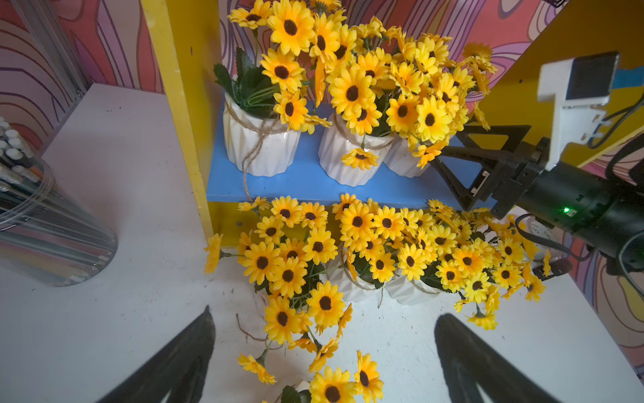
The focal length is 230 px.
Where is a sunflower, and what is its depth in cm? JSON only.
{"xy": [291, 21], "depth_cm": 17.0}
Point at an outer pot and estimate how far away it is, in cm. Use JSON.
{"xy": [276, 155], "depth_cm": 26.0}
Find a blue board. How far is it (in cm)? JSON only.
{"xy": [305, 182], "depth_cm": 29.9}
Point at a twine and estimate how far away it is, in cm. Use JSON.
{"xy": [265, 132], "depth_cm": 23.1}
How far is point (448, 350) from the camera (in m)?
0.086
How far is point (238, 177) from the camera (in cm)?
27.3
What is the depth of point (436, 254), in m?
0.308
